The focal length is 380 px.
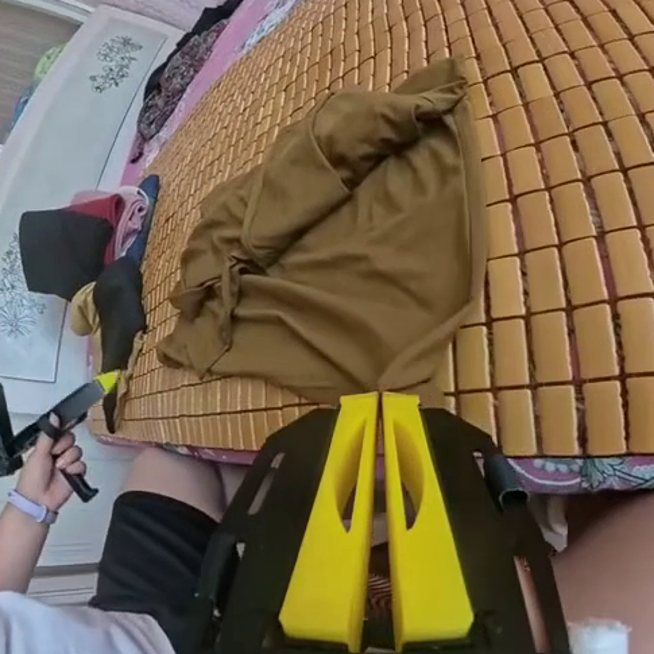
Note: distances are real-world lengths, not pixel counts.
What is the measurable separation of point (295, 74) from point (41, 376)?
127.7 centimetres

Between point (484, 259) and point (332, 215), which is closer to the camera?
point (484, 259)

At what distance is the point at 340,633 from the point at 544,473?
17.4cm

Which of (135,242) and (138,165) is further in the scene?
(138,165)

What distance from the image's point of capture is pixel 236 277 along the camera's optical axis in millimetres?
402

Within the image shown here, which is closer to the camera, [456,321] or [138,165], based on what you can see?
[456,321]

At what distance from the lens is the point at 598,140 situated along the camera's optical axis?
0.18 meters

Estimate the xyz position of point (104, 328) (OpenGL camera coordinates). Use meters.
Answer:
(-0.504, 0.013, -0.789)

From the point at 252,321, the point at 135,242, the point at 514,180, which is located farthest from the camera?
the point at 135,242

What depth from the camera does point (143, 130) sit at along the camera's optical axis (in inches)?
49.70

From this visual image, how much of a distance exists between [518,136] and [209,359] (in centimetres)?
38.1

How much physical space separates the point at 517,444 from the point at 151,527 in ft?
1.41

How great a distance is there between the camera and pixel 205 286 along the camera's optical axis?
1.468 ft

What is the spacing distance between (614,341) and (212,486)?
1.784 ft

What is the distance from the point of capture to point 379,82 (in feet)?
1.17

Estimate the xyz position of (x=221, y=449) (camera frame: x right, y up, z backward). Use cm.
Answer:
(-12.5, -13.7, -41.5)

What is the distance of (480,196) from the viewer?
236 millimetres

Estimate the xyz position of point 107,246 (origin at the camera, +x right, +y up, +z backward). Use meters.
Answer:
(-0.510, 0.201, -0.809)

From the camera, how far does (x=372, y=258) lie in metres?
0.29

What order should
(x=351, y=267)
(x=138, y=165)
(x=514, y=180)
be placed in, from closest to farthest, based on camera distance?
(x=514, y=180)
(x=351, y=267)
(x=138, y=165)

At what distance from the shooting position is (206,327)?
0.45m

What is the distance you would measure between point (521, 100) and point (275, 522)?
303 millimetres

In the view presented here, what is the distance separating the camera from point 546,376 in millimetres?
180
